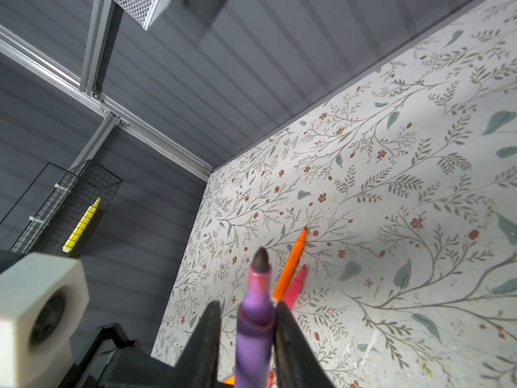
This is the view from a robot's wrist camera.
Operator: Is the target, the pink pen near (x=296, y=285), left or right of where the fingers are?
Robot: right
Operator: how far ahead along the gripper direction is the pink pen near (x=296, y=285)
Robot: 16.9cm
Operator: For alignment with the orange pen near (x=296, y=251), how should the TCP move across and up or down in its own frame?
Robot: right: 8.3cm; down: 15.6cm
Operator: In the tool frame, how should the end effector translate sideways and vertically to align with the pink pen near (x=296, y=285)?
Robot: right: 7.6cm; down: 17.9cm
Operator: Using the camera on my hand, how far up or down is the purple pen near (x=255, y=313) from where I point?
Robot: up: 1.7cm
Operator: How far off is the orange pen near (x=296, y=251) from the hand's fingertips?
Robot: 27.5cm
